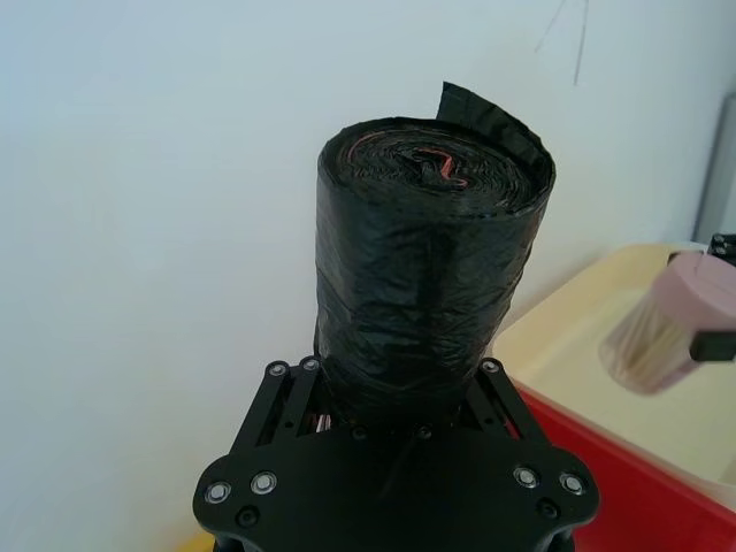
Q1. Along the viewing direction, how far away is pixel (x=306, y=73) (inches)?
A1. approximately 11.9 in

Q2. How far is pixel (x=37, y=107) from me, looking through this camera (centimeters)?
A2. approximately 21.9 cm

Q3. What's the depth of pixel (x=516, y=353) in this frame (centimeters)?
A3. approximately 50.2 cm

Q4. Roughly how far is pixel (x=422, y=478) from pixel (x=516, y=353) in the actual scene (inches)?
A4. approximately 16.9 in

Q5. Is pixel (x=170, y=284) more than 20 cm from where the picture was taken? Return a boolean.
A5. true

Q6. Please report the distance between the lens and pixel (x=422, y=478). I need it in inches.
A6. approximately 4.1 in

